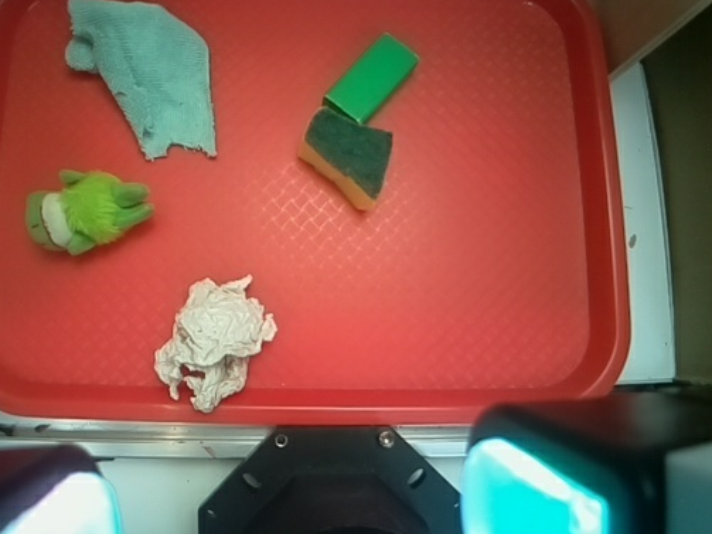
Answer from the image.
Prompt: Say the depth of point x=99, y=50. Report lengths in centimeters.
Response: 26 centimeters

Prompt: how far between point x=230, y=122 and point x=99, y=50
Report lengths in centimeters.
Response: 9 centimeters

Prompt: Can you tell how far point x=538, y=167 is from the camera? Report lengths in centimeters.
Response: 30 centimeters

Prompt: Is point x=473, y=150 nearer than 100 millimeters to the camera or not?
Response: no

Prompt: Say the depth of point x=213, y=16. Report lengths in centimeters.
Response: 28 centimeters

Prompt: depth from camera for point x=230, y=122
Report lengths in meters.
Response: 0.28 meters

